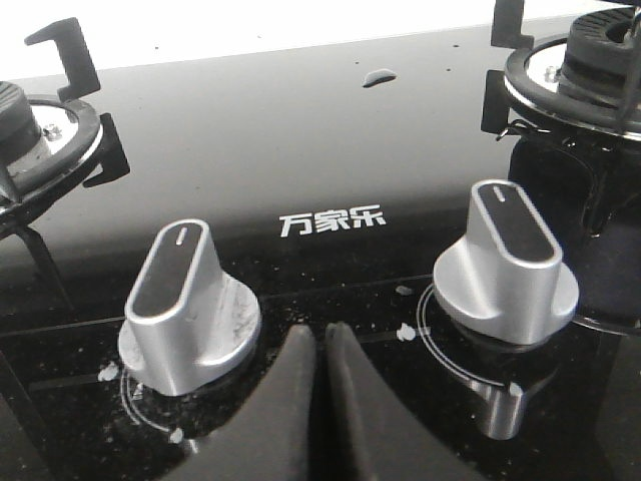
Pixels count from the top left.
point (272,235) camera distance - 22.5 cm.
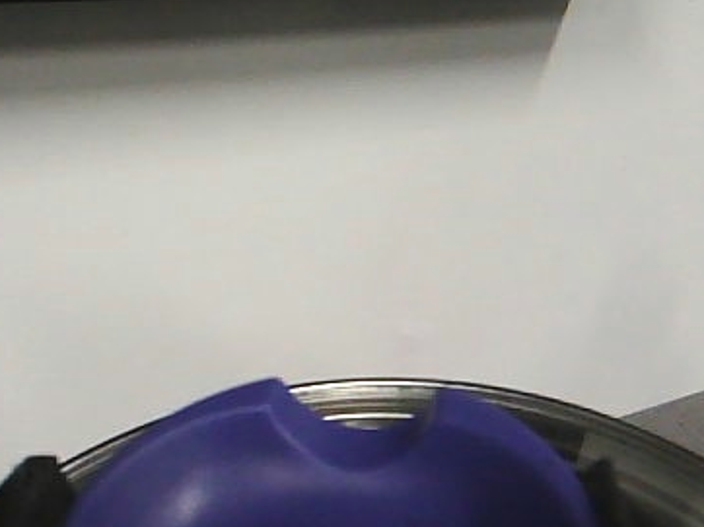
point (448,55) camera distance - 50.6 cm.
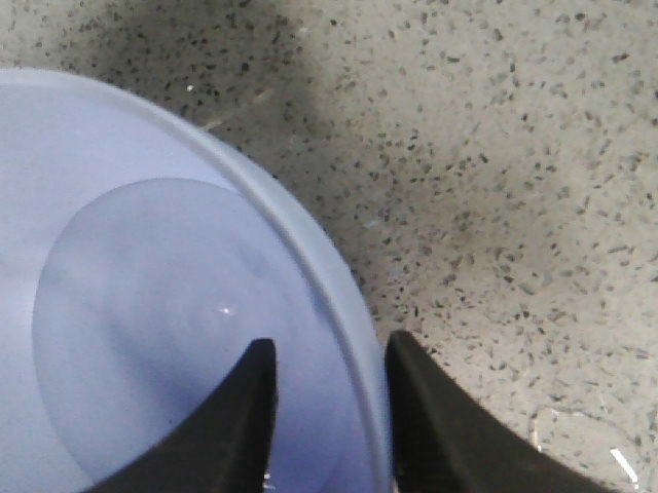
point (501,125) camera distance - 13.9 cm.
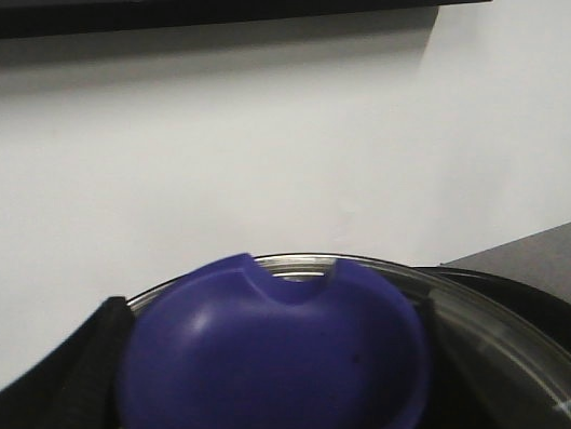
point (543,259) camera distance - 65.7 cm.
